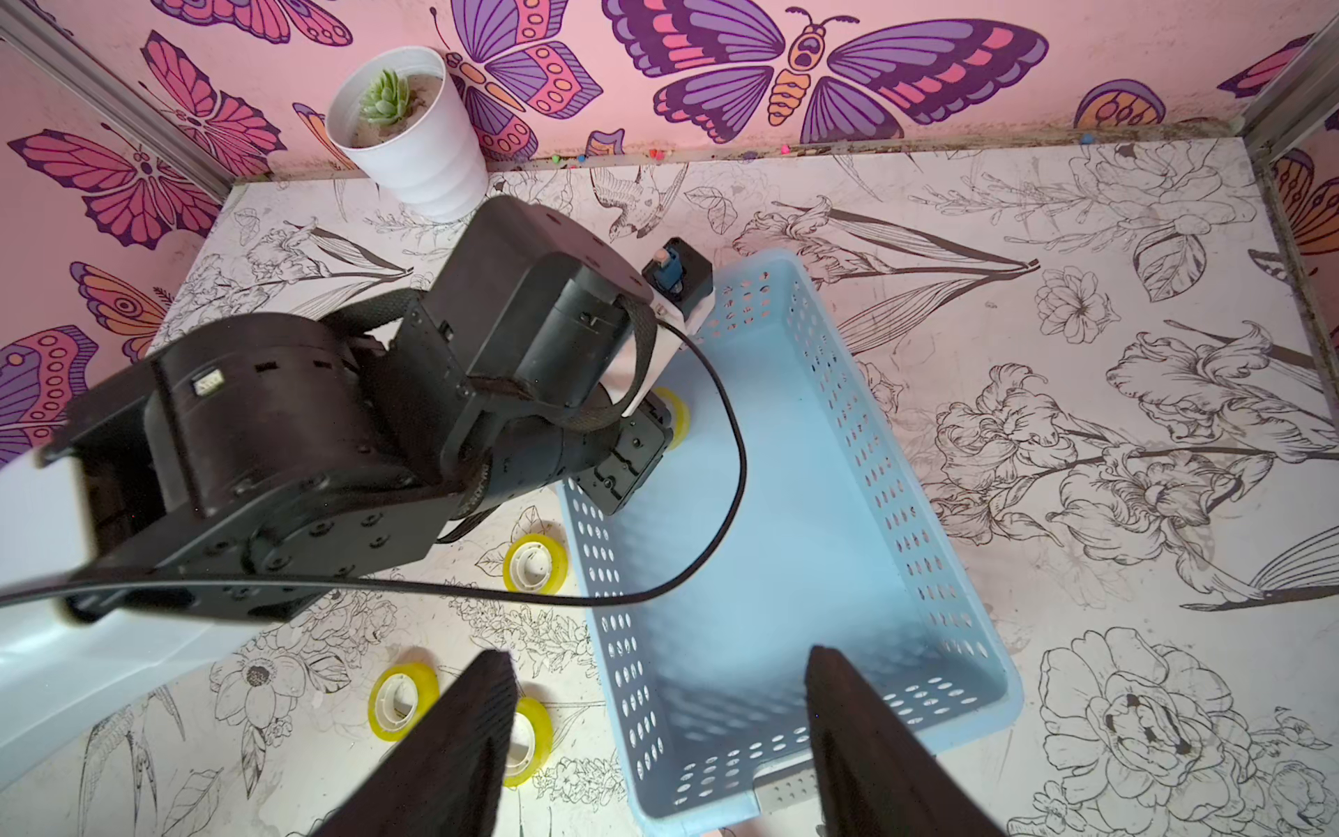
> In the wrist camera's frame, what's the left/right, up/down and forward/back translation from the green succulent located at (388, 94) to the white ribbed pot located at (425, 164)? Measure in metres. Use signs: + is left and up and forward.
[-0.032, -0.058, +0.011]
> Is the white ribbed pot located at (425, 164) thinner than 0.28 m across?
yes
